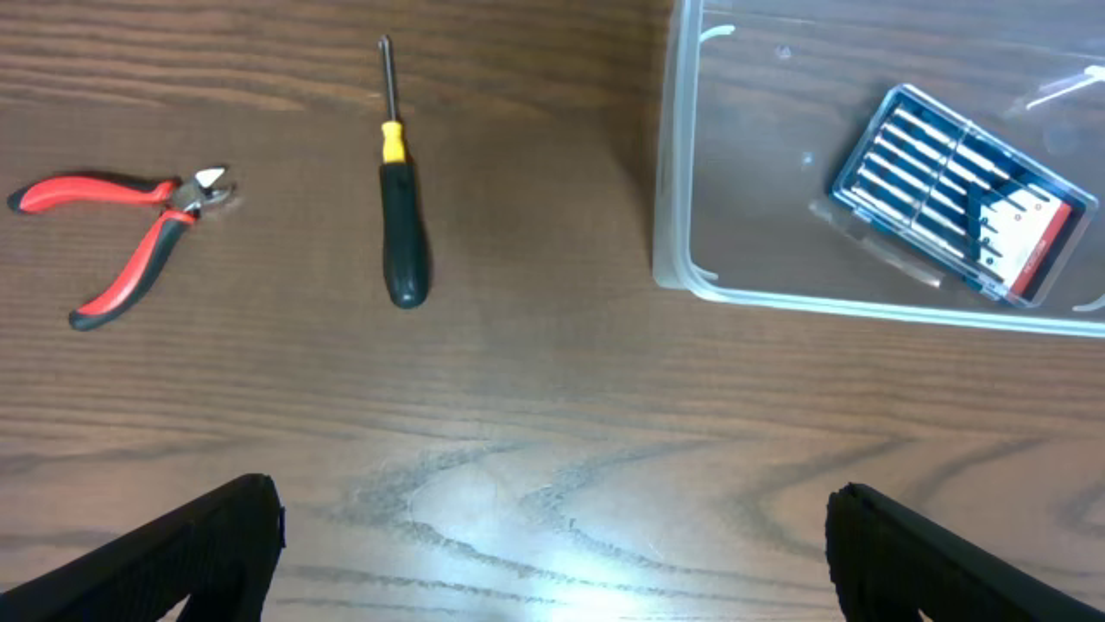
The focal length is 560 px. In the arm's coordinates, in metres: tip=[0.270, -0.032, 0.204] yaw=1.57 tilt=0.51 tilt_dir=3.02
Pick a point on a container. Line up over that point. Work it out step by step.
Container: pixel (788, 71)
Spot straight below the gripper: (528, 393)
Gap right in the picture ≈ 0.148 m
Gap up in the picture ≈ 0.186 m
Picture right, in the arm's axes = (cos(yaw), sin(yaw)) = (cos(1.57), sin(1.57)) = (0.001, 1.000)
Picture up, in the arm's axes = (-sin(yaw), cos(yaw)) = (-1.000, 0.001)
Move = gap right × picture right + gap up × picture up = 0.148 × (0.001, 1.000) + 0.186 × (-1.000, 0.001) = (-0.186, 0.148) m
Target = tip + move = (0.270, -0.032) + (-0.186, 0.148) = (0.084, 0.116) m
Length of the move = √((-0.186)² + 0.148²) = 0.238 m
Lined up to begin with (within 0.02 m)? 0.238 ≥ 0.02, so no
